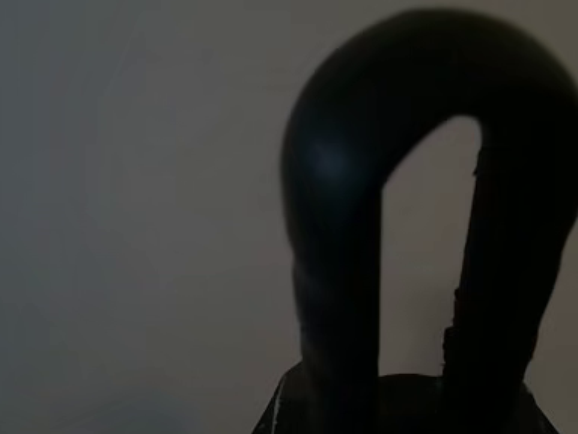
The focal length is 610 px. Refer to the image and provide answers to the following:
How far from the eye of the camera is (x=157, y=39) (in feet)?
0.859

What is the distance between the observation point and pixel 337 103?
0.050m

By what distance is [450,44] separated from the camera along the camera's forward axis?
0.049 m

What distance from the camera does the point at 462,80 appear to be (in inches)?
1.91

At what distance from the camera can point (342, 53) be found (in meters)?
0.053

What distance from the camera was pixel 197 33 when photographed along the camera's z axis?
0.837 ft

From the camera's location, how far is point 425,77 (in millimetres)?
48

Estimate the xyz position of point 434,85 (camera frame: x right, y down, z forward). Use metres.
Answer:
(0.011, -0.010, 0.048)

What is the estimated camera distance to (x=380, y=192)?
53 mm

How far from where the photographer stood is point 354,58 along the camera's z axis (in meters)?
0.051
